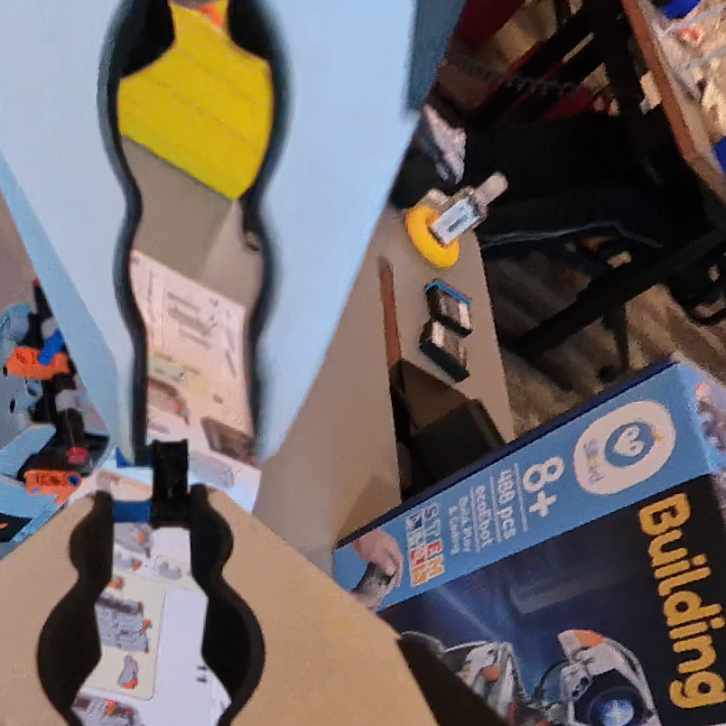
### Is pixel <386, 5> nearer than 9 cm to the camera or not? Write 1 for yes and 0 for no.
0

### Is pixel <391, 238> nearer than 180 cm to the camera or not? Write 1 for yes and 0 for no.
1

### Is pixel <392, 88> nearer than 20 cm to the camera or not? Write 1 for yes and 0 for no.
1

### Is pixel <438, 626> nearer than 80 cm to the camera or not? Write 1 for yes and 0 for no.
1

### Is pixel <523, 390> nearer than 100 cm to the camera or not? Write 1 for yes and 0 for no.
0

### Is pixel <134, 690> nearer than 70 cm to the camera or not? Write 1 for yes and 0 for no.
1

